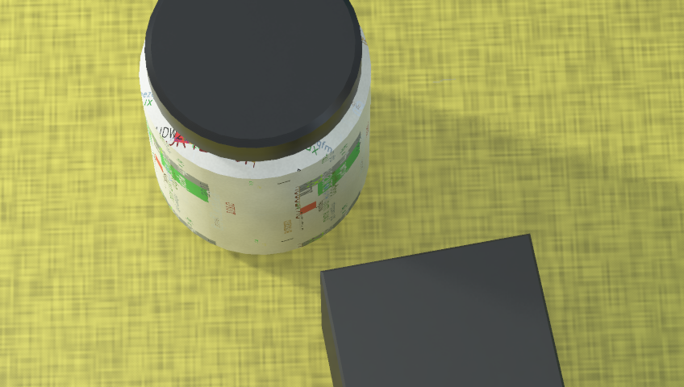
viewer distance to the jar at (257, 117): 0.819m
true distance the spot at pixel (394, 354) to the jar at (257, 117): 0.081m
the spot at pixel (218, 214) camera depth: 0.869m
the spot at pixel (394, 354) observed depth: 0.833m
camera-to-spot at pixel (523, 27) distance: 0.931m
the spot at pixel (335, 24) camera range: 0.829m
the spot at pixel (486, 370) range from camera: 0.831m
the spot at pixel (486, 370) / the spot at pixel (523, 27) distance: 0.147m
